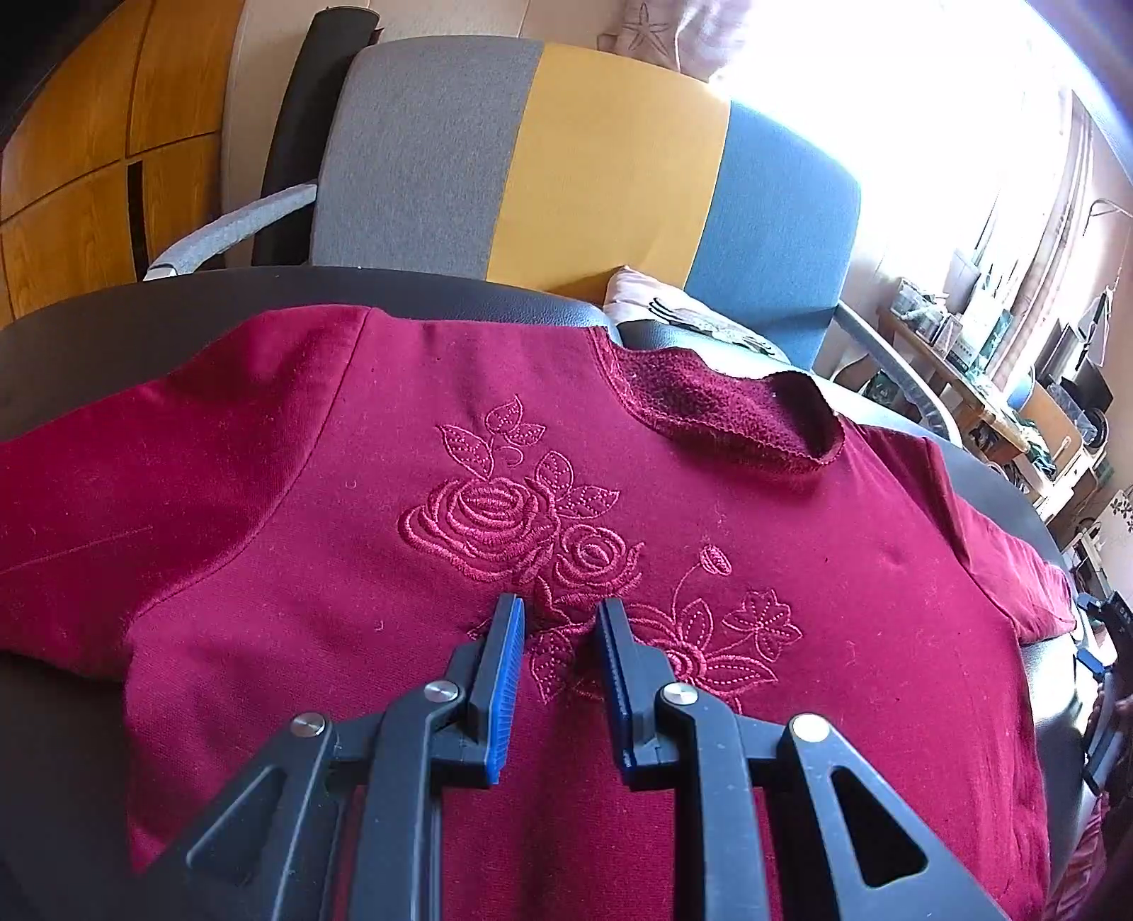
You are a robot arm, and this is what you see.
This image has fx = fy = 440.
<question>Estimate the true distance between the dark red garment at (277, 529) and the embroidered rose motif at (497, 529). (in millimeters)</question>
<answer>68 mm.</answer>
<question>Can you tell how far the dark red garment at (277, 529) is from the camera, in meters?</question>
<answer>0.108 m.</answer>
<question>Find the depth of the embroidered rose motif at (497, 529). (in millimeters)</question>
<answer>132 mm.</answer>
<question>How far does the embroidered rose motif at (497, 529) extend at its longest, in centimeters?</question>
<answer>4.9 cm.</answer>
